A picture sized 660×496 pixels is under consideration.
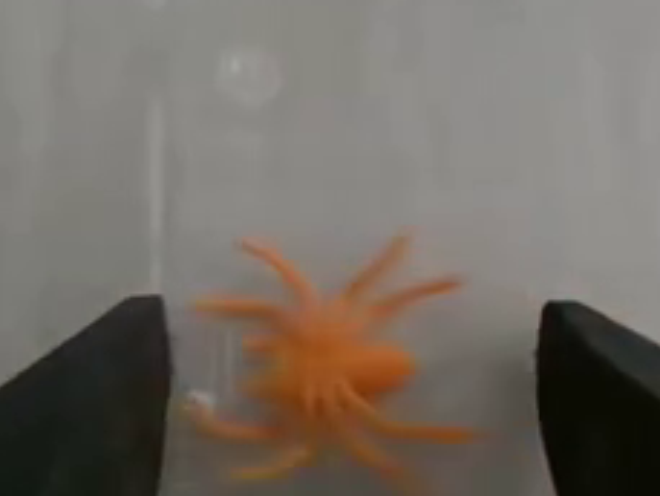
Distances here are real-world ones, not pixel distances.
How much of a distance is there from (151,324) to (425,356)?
0.111 ft

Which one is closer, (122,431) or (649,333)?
(122,431)

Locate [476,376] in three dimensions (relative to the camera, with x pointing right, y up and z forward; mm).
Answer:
(17, -15, 114)

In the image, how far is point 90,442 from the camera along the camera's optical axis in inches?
2.92

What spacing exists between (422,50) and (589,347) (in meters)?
0.048

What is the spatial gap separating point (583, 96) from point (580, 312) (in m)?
0.033

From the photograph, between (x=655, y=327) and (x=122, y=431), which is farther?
(x=655, y=327)

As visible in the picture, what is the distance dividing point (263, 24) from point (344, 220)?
0.029m

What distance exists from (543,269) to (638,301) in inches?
0.48

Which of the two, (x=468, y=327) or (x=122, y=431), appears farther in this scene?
(x=468, y=327)

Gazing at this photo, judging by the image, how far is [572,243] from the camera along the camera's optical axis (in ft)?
0.389

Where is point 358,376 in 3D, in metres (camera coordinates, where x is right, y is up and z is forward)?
(0.003, -0.015, 0.112)

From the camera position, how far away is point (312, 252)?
0.116 metres

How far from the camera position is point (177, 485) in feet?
0.354

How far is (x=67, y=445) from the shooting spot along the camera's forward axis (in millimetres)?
70

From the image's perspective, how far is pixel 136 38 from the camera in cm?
12.2

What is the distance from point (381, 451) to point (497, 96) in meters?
0.048

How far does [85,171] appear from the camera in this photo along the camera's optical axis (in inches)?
4.59

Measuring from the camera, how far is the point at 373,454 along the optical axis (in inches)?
4.34

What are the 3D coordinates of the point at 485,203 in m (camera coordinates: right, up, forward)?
(0.019, 0.006, 0.119)

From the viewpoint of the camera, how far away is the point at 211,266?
0.377ft
